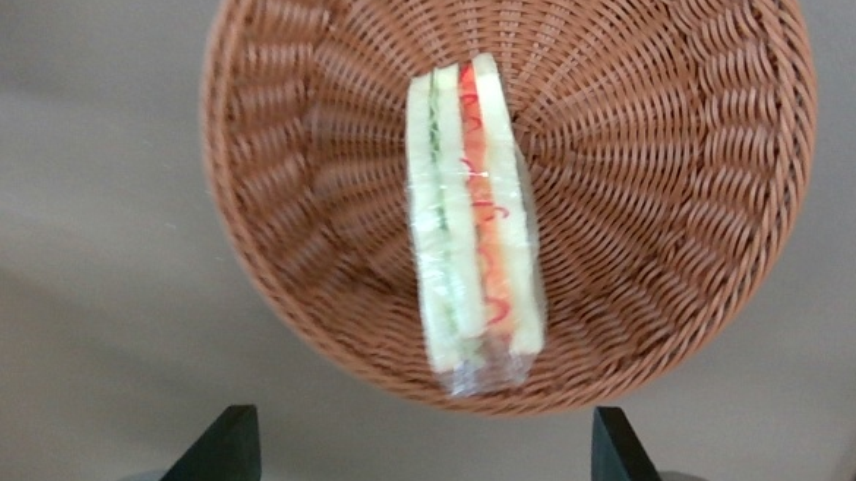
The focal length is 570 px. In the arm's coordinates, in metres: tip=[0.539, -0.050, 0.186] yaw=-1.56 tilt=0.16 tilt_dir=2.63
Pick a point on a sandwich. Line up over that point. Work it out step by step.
Sandwich: at (471, 225)
Where the gripper would land: (455, 309)
Offset right in the image ≈ 0.005 m
Offset up in the image ≈ 0.028 m
Image right, in the arm's axes = (cos(yaw), sin(yaw)) = (cos(-1.56), sin(-1.56)) = (0.011, -1.000)
Image up, in the arm's axes = (-sin(yaw), cos(yaw)) = (1.000, 0.011)
Move = offset right × image right + offset up × image up = 0.005 × (0.011, -1.000) + 0.028 × (1.000, 0.011) = (0.028, -0.005) m
New position = tip + move = (0.539, -0.050) + (0.028, -0.005) = (0.567, -0.055) m
Distance to move = √(0.028² + (-0.005)²) = 0.028 m
Lined up before the move (within 0.02 m)? 0.028 ≥ 0.02, so no
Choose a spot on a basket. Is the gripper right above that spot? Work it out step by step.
Basket: at (659, 94)
Where the gripper would land: (455, 309)
Offset right in the image ≈ 0.098 m
Offset up in the image ≈ 0.079 m
Image right, in the arm's axes = (cos(yaw), sin(yaw)) = (cos(-1.56), sin(-1.56)) = (0.011, -1.000)
Image up, in the arm's axes = (-sin(yaw), cos(yaw)) = (1.000, 0.011)
Move = offset right × image right + offset up × image up = 0.098 × (0.011, -1.000) + 0.079 × (1.000, 0.011) = (0.080, -0.097) m
New position = tip + move = (0.539, -0.050) + (0.080, -0.097) = (0.619, -0.147) m
Distance to move = √(0.080² + (-0.097)²) = 0.126 m
Lined up (within 0.02 m)? 0.126 ≥ 0.02, so no
